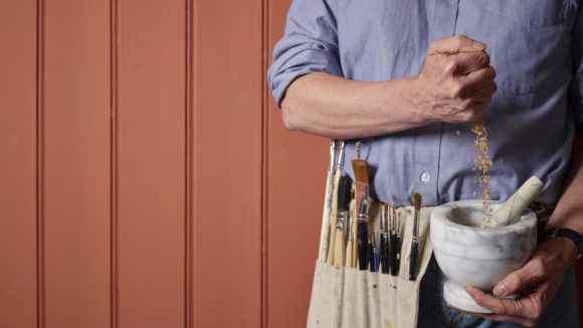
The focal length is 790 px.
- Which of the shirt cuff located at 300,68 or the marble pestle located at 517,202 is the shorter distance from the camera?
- The marble pestle.
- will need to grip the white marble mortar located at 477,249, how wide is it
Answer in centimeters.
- Approximately 14.1 centimeters.
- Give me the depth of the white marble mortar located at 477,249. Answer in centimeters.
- Approximately 104.3 centimeters.
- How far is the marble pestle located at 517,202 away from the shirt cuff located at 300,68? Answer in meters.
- Approximately 0.410 meters.
